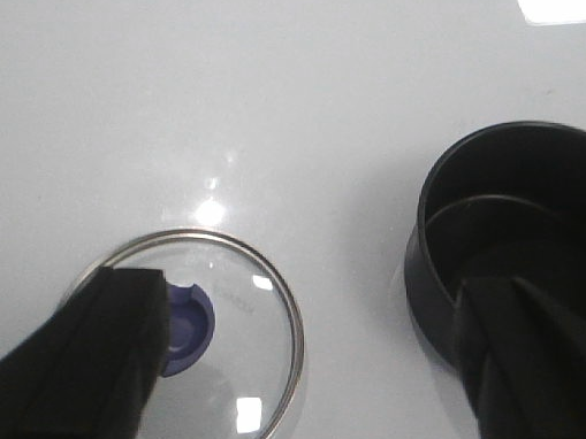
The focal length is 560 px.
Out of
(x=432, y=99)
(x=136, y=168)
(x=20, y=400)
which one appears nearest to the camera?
(x=20, y=400)

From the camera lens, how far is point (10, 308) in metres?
0.406

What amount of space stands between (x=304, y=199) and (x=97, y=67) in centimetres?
22.9

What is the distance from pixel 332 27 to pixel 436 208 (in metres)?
0.226

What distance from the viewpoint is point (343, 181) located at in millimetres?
457

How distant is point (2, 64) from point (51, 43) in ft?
0.149

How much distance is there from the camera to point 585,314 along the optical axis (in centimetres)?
40.1

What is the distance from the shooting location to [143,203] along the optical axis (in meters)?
0.445

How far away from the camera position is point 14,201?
44.4 centimetres

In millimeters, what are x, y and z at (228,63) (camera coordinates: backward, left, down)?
(-514, 59, -143)

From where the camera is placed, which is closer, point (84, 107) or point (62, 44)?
point (84, 107)

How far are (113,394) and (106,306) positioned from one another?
2.0cm

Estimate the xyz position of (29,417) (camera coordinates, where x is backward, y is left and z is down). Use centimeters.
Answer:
(-7.4, 3.3, 2.4)

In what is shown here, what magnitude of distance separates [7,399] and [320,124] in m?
0.424

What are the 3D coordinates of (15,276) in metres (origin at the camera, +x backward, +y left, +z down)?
(-0.417, 0.197, 0.040)

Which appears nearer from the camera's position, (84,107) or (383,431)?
(383,431)

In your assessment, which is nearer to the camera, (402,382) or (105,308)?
(105,308)

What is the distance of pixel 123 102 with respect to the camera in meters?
0.491

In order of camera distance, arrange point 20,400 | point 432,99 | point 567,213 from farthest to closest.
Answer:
point 432,99
point 567,213
point 20,400

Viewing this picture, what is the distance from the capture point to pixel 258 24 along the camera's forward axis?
0.537 meters

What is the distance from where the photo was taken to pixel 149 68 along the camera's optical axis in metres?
0.509

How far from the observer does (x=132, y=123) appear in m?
0.481

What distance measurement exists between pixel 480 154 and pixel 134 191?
0.264m
